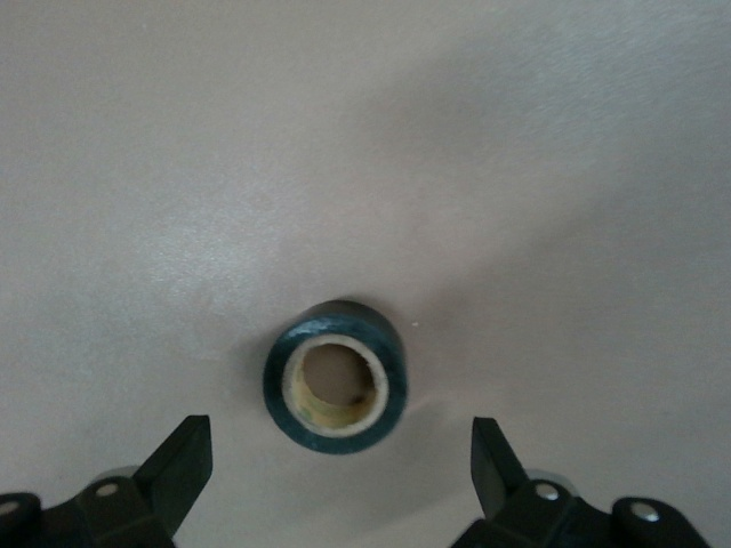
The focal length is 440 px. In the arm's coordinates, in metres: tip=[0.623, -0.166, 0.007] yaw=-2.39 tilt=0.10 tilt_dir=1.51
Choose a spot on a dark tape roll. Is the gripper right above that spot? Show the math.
Dark tape roll: pixel (337, 377)
Spot straight below the gripper: (341, 446)
Error right in the picture ~ -0.002 m
Error up in the picture ~ 0.024 m
Picture right, in the arm's axes = (cos(yaw), sin(yaw)) = (cos(-2.39), sin(-2.39)) = (-0.731, -0.683)
Picture up, in the arm's axes = (-sin(yaw), cos(yaw)) = (0.683, -0.731)
Move = error right * picture right + error up * picture up = -0.002 * (-0.731, -0.683) + 0.024 * (0.683, -0.731) = (0.018, -0.016) m
Goal = tip + move = (0.623, -0.166) + (0.018, -0.016) = (0.641, -0.182) m
Length of the move = sqrt(0.018**2 + (-0.016)**2) = 0.024 m
Lined up (within 0.02 m)? 0.024 >= 0.02, so no
